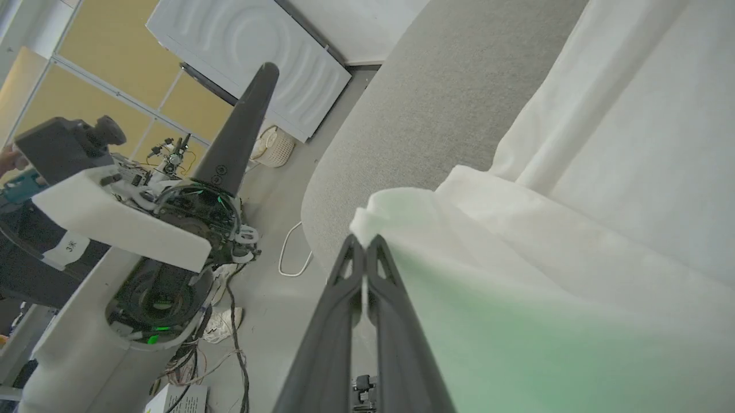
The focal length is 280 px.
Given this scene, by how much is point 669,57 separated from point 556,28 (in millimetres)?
86

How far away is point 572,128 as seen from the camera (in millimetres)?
169

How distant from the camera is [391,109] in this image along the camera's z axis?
1.049ft

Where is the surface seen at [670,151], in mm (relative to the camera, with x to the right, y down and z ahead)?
(149, -26, 131)

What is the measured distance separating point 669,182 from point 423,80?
0.228 m

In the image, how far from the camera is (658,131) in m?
0.138

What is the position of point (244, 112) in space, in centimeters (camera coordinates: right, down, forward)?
(-9.6, -7.5, 22.5)

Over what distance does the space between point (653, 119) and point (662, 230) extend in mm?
62

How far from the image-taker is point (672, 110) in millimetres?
137

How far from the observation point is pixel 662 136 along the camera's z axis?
5.34 inches

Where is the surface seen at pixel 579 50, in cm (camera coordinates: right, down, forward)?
(14.7, -10.7, 18.8)

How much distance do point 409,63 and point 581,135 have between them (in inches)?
8.94

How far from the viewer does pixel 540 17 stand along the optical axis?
22.9cm

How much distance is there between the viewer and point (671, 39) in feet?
0.494

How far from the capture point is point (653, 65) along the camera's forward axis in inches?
5.98

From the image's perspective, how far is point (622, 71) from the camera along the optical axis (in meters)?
0.162

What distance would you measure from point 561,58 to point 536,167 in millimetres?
89

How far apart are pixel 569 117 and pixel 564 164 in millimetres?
31
